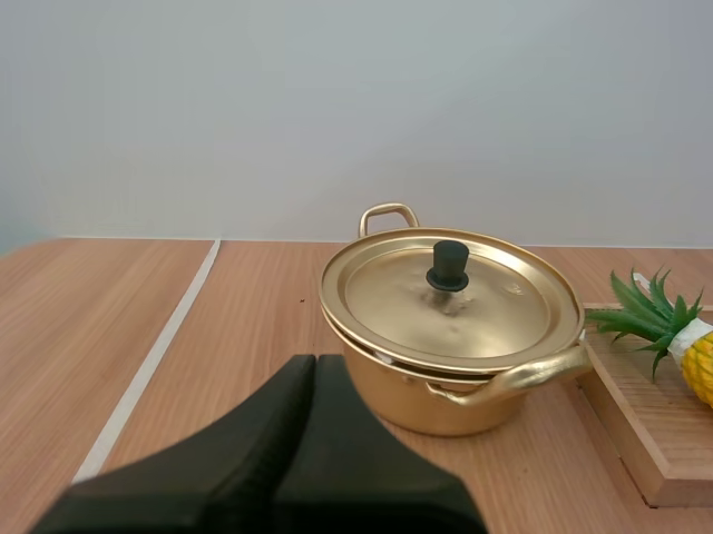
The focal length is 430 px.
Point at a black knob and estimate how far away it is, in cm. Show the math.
Location: (447, 277)
Endpoints: (447, 240), (447, 290)
Apparent size = 290 - 240 = 50 px
Actual size ≈ 3.3 cm
Depth = focal length * actual size / apparent size = 430 * 3.3 / 50 = 28.4 cm
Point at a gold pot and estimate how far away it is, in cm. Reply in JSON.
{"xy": [453, 322], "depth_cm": 25.5}
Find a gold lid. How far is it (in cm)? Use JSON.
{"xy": [516, 314], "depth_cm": 26.9}
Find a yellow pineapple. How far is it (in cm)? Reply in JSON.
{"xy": [674, 328], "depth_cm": 28.7}
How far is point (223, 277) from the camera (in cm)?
43.2
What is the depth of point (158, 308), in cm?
38.6
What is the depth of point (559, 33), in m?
0.391
